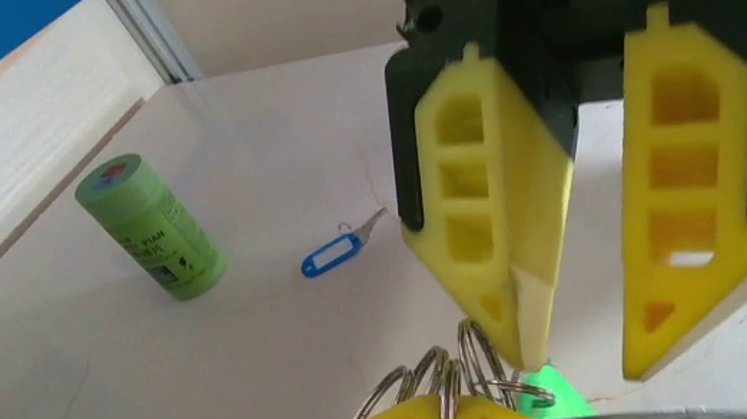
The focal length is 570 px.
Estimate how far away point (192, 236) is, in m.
0.410
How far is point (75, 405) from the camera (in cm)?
38.5
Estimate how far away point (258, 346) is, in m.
0.372
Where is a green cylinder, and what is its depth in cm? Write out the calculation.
Position in the image: (122, 192)
Edges: (97, 167), (212, 285)
Size in the image = sqrt((212 - 97)**2 + (285 - 167)**2) = 165 px
Physical size ~ 11.4 cm
Depth = focal length * physical size / size in the image = 570 * 11.4 / 165 = 39.4 cm
